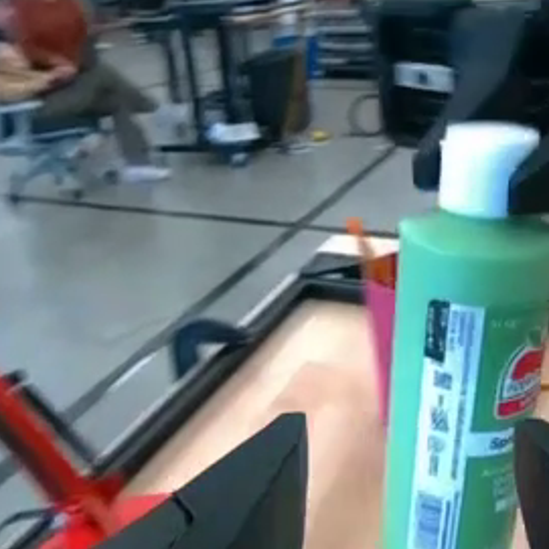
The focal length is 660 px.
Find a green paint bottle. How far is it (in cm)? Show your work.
Pixel: (468, 391)
Opposite edges: (394, 354), (540, 362)
Size in pixels = sqrt((540 - 394)**2 + (362 - 354)**2) = 146 px
Real size ~ 4.4 cm
Distance from the camera = focal length * real size / size in pixels = 660 * 4.4 / 146 = 19.9 cm
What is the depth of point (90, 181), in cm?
382.5
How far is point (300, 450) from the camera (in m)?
0.10
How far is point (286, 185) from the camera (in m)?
3.69
